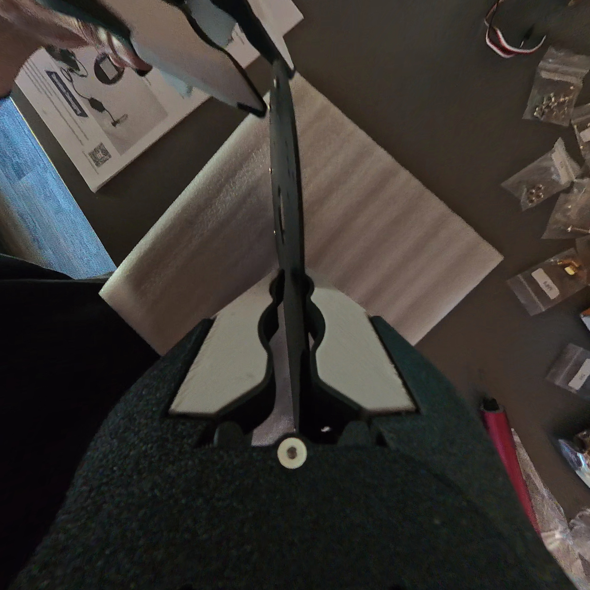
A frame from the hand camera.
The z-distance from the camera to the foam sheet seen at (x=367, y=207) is 24.5 cm.
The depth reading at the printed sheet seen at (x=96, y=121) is 27.1 cm.
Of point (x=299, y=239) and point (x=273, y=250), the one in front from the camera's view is point (x=299, y=239).
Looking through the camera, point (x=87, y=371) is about 20.8 cm away.
